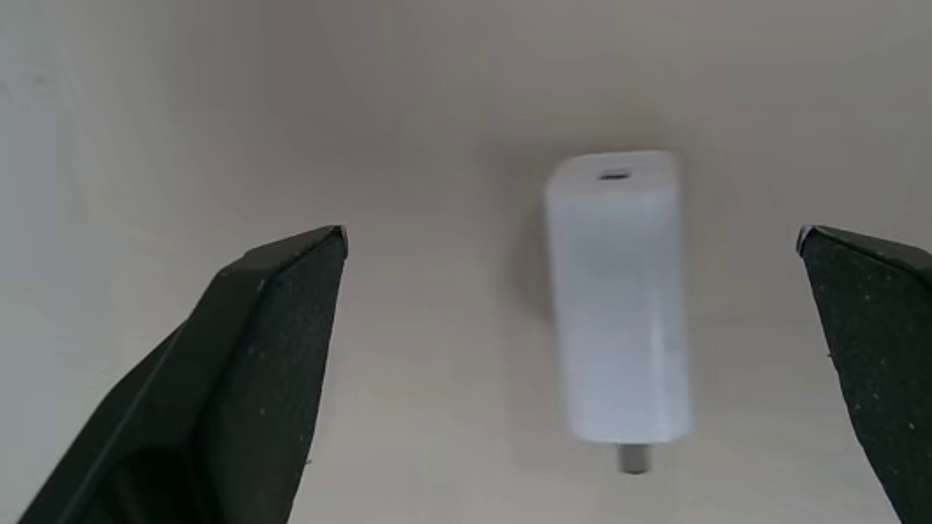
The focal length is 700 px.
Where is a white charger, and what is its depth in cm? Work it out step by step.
Position in the image: (616, 294)
Edges: (554, 316), (684, 310)
Apparent size = √((684 - 554)² + (316 - 310)²) = 130 px
Real size ≈ 2.2 cm
Depth = focal length × real size / apparent size = 700 × 2.2 / 130 = 11.8 cm
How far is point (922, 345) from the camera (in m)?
0.074
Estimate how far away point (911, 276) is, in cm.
7.7
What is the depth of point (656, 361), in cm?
11.9
